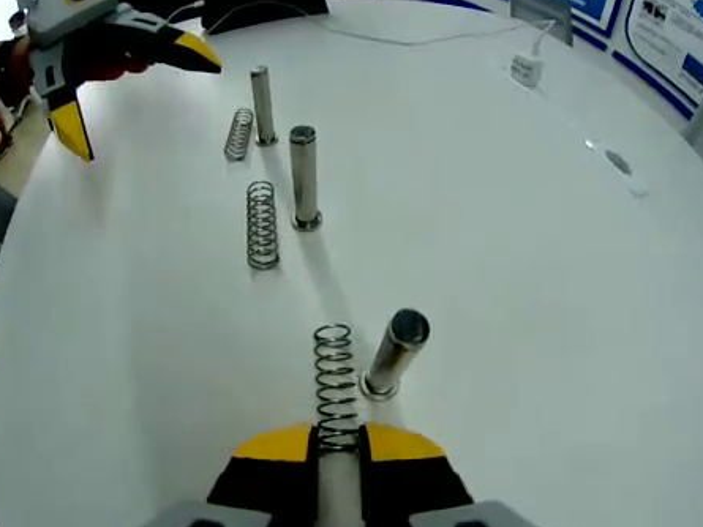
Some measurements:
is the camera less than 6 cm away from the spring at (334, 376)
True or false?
False.
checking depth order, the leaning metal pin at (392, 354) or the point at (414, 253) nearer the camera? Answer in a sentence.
The leaning metal pin at (392, 354) is closest.
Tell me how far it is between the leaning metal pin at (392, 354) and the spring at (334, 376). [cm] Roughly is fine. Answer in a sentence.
That's roughly 5 cm.
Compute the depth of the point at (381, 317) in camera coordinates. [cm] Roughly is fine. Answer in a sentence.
The depth is 15 cm.
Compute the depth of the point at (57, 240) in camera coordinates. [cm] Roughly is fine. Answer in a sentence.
The depth is 16 cm.
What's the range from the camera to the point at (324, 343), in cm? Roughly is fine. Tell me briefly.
Estimated at 14 cm.
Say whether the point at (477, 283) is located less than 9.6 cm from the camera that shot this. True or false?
False.
